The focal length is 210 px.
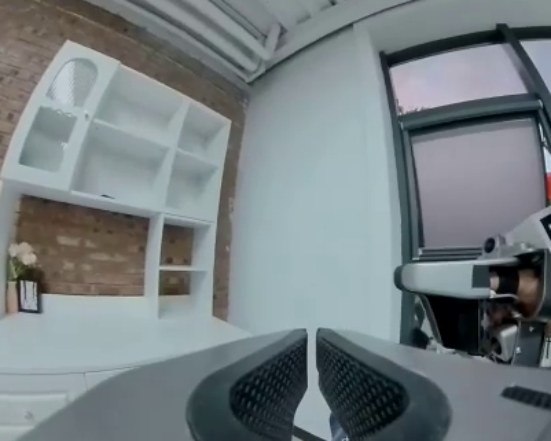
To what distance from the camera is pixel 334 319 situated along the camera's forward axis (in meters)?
0.881

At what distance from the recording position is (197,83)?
1.410 metres

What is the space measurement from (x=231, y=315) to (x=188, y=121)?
1.311m

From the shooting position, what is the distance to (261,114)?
62.87 inches

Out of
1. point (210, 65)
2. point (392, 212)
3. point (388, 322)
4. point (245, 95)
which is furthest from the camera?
point (245, 95)

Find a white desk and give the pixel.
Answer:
[96, 349]

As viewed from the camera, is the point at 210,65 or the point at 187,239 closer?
the point at 187,239

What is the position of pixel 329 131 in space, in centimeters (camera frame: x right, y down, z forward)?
(28.8, -50.7, 109.1)

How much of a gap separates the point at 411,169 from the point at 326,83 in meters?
0.776

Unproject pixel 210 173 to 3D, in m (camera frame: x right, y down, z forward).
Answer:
(-0.385, -0.276, 1.224)

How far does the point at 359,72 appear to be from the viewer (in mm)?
1020

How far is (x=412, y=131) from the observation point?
1021 millimetres

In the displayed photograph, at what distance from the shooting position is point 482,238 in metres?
0.737

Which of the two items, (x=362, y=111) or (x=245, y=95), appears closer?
(x=362, y=111)

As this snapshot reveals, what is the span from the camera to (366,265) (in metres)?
0.817

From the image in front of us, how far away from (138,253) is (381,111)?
1.494 meters

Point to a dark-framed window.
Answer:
[482,157]

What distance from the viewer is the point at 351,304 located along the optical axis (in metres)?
0.837

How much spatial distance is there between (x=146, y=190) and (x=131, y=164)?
164 mm
